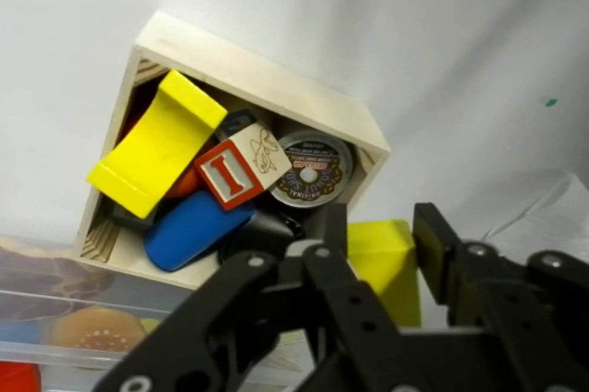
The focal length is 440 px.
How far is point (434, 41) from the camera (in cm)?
25.9
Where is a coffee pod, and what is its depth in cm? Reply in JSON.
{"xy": [309, 170], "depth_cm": 24.3}
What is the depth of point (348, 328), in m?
0.088
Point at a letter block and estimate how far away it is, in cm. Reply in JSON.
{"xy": [227, 177], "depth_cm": 21.7}
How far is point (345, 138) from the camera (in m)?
0.218
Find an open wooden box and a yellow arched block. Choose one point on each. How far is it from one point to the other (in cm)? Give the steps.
Open wooden box: pixel (258, 80), depth ≈ 21.9 cm
Yellow arched block: pixel (160, 146), depth ≈ 20.4 cm
Gap in the image plane ≈ 5.6 cm
Depth gap = 21.9 - 20.4 = 1.5 cm
Total distance = sqrt(gap in the image plane^2 + depth gap^2) = sqrt(5.6^2 + 1.5^2) = 5.8 cm
